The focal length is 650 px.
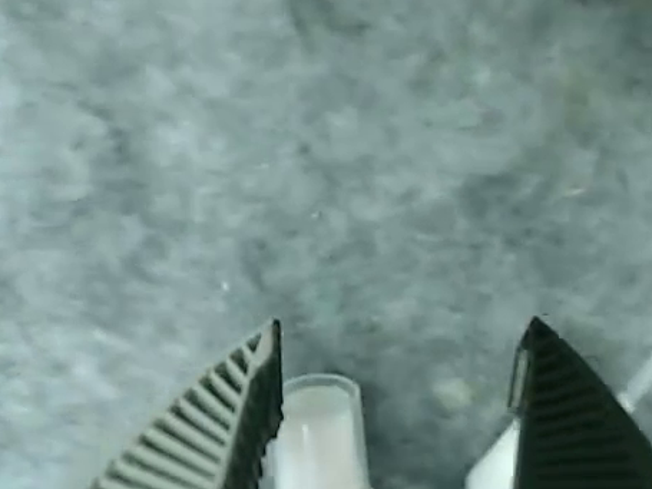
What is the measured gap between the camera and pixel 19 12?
11.5cm

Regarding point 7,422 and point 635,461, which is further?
point 7,422

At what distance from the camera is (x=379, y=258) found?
127 mm

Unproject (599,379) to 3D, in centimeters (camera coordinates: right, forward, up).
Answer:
(4.7, 10.8, -2.3)

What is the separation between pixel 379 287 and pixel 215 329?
3.4 centimetres

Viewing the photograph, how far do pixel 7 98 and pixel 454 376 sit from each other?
0.10 meters

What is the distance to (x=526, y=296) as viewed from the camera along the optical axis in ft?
0.42

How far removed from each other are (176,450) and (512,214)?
0.07m

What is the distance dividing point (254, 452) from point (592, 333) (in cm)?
7.4

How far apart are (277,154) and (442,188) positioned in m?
0.03

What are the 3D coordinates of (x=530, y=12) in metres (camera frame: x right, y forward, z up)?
(0.037, 0.118, 0.042)

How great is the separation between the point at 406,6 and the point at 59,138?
0.218 feet

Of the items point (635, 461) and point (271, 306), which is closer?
point (635, 461)

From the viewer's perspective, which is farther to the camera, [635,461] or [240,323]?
[240,323]

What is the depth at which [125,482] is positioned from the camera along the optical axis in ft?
0.29

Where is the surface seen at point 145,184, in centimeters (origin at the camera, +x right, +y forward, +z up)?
(-3.3, 12.2, 1.1)

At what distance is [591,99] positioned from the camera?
122mm

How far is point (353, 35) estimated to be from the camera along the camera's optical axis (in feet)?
0.39

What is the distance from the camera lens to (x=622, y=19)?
0.391ft

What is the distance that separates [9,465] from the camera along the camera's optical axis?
0.13m

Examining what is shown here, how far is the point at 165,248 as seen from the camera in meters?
0.12
